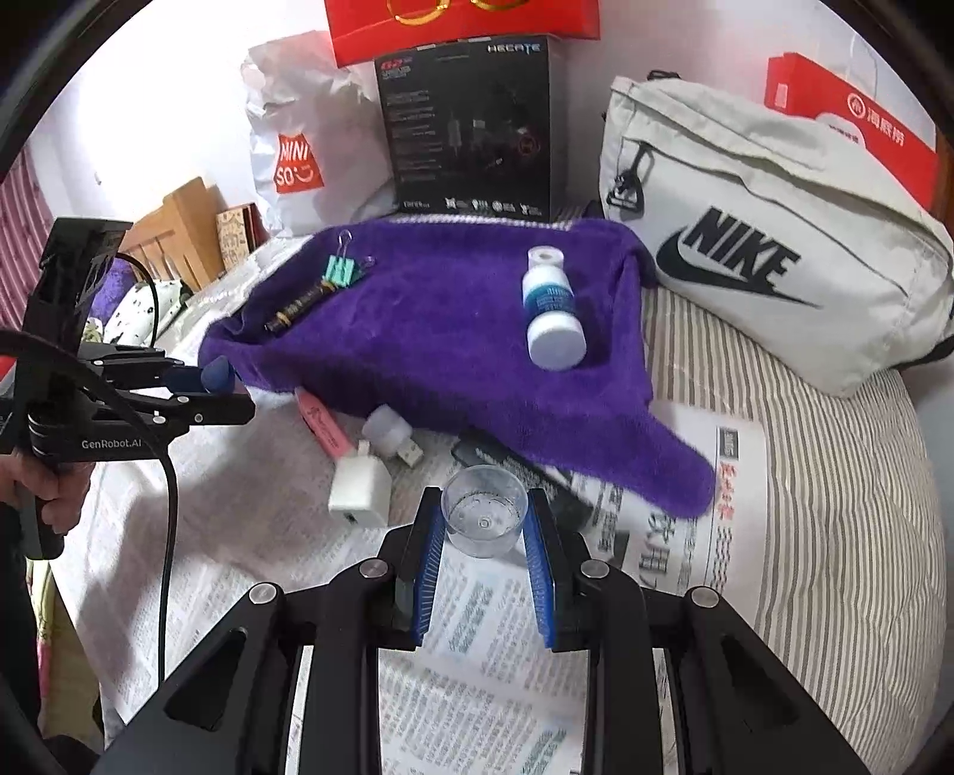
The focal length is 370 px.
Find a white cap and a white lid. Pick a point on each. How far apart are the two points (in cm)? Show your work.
White cap: pixel (541, 257), depth ~ 27.9 cm
White lid: pixel (554, 334), depth ~ 21.2 cm
Difference in the image plane ~ 7.9 cm
Depth difference = 27.9 - 21.2 = 6.7 cm
Distance = sqrt(difference in the image plane**2 + depth difference**2) = sqrt(7.9**2 + 6.7**2) = 10.4 cm
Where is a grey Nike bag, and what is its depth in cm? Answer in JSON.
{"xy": [763, 216], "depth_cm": 18.4}
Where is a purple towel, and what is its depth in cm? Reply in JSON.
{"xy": [429, 337], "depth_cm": 26.4}
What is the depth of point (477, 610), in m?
0.148
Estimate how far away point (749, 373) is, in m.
0.227
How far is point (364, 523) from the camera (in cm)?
17.2
